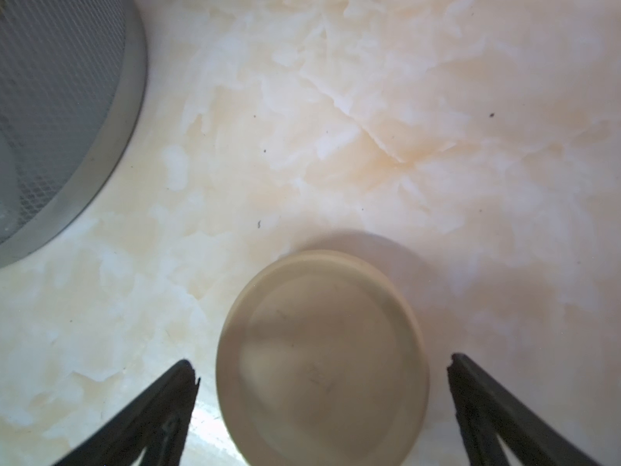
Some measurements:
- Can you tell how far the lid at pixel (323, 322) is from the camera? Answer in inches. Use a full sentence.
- The estimated depth of the lid at pixel (323, 322) from the camera is 4.2 inches.
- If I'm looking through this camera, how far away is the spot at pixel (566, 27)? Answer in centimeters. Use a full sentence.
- Seen from the camera, the spot at pixel (566, 27) lies at a depth of 11.9 centimeters.
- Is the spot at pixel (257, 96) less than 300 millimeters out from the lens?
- Yes.
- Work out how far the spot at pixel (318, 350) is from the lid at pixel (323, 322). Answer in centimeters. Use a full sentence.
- In the real scene, the spot at pixel (318, 350) and the lid at pixel (323, 322) are separated by 1.0 centimeters, point to point.
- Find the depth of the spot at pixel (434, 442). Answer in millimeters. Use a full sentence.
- The distance between the lens and the spot at pixel (434, 442) is 106 millimeters.
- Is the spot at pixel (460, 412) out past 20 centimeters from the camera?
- No.
